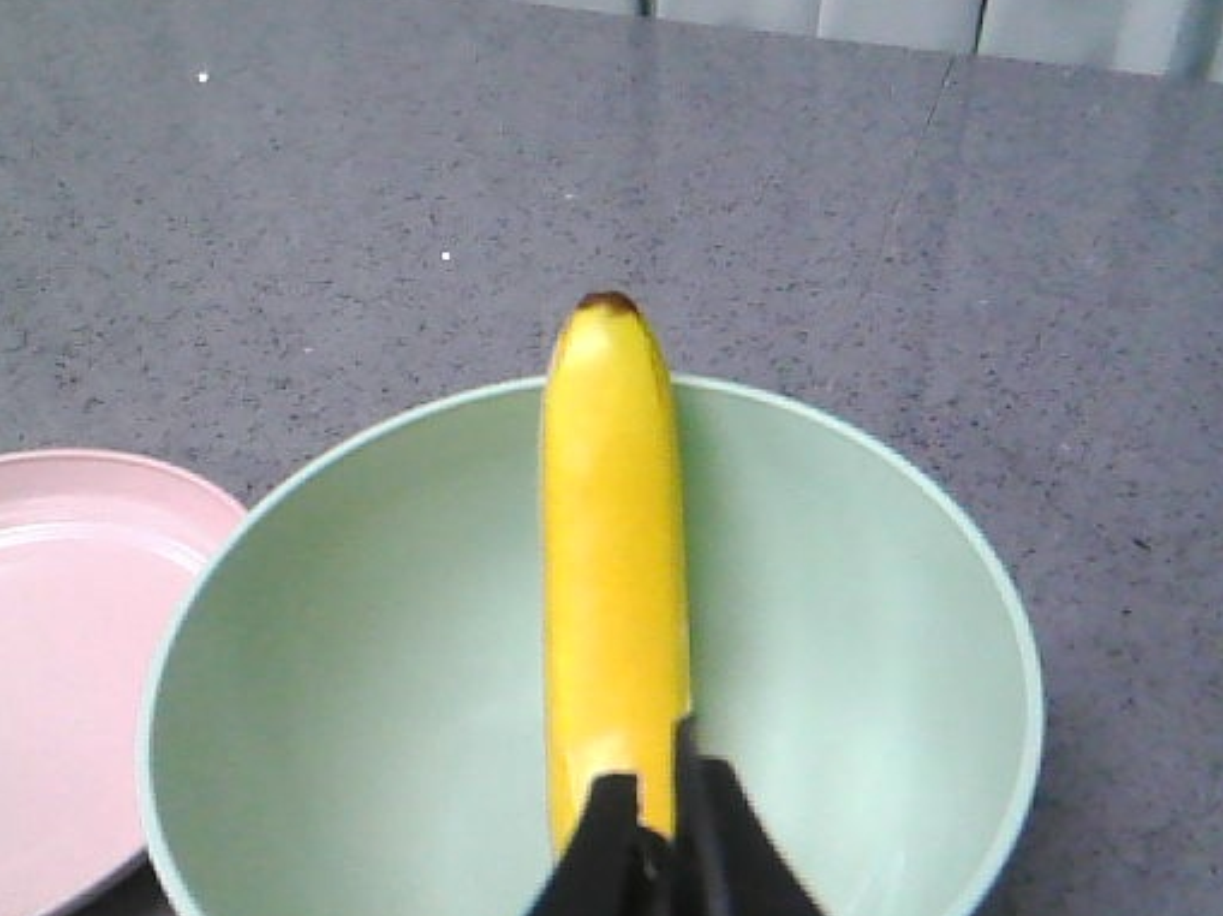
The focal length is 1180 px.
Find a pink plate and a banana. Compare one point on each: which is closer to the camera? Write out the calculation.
Pink plate: pixel (39, 568), depth ≈ 41.4 cm
Banana: pixel (611, 489), depth ≈ 30.1 cm
Depths: 30.1 < 41.4
Answer: banana
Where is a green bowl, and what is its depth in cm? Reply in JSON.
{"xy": [344, 753], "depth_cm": 32.0}
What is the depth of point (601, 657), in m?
0.30
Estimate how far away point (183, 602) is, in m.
0.28
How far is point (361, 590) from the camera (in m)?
0.33
